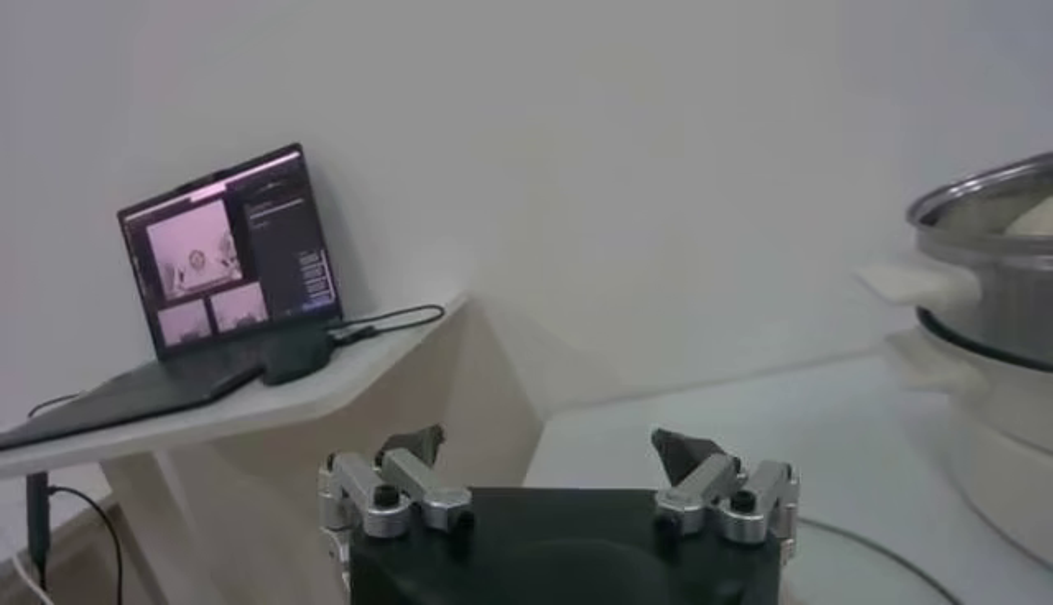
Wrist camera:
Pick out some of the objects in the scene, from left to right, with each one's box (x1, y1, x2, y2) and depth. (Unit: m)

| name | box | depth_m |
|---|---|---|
| black laptop | [0, 145, 342, 450] | 0.785 |
| white electric steamer pot | [859, 155, 1053, 564] | 0.310 |

